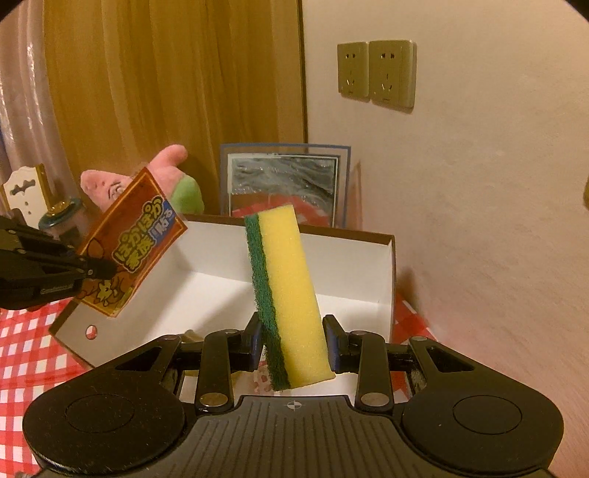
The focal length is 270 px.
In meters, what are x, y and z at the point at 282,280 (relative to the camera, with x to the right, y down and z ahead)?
(-0.006, 0.013, 0.135)

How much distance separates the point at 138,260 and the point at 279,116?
421 mm

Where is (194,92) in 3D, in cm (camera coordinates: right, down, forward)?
(-18.6, -30.0, 42.1)

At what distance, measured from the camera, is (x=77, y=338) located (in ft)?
0.804

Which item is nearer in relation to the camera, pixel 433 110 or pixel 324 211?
pixel 433 110

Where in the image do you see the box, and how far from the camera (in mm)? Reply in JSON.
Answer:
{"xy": [353, 253], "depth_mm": 324}

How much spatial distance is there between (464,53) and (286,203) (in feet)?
1.103

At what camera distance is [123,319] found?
327 millimetres

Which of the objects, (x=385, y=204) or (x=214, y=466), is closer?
(x=214, y=466)

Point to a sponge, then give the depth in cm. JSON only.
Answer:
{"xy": [287, 298], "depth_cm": 13.1}

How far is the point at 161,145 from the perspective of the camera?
1.489ft

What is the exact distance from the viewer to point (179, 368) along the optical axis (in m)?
0.078

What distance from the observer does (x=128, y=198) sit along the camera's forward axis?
0.209 metres

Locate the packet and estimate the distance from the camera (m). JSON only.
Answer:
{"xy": [131, 246], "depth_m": 0.223}

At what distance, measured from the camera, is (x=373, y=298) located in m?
0.364

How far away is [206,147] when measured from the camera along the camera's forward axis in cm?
49.5

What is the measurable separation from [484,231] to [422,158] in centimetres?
11.4

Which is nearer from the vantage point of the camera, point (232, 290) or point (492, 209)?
point (492, 209)

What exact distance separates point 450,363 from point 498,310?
220 millimetres

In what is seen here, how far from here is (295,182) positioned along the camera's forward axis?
422 millimetres
